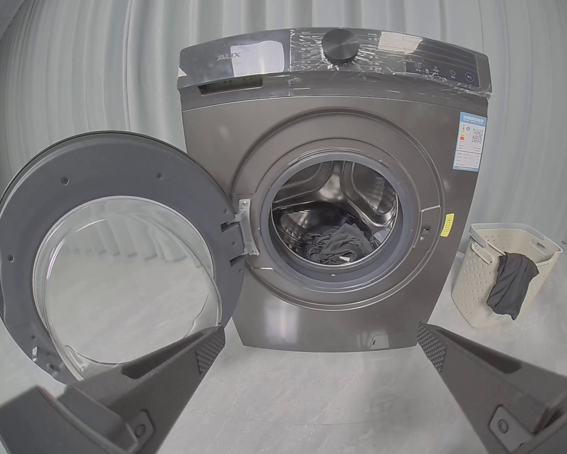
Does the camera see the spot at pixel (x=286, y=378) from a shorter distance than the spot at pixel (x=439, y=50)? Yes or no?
no

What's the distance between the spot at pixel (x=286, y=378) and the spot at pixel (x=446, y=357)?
Roughly 0.644m in a straight line.

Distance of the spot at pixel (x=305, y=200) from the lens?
Roughly 0.701m.

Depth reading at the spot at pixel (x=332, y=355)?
Roughly 0.602m from the viewpoint.

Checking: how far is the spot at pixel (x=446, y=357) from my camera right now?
Its depth is about 0.061m.

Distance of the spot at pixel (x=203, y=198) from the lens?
It's roughly 0.332m from the lens.

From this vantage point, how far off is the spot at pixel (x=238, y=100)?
Looks like 0.325m.

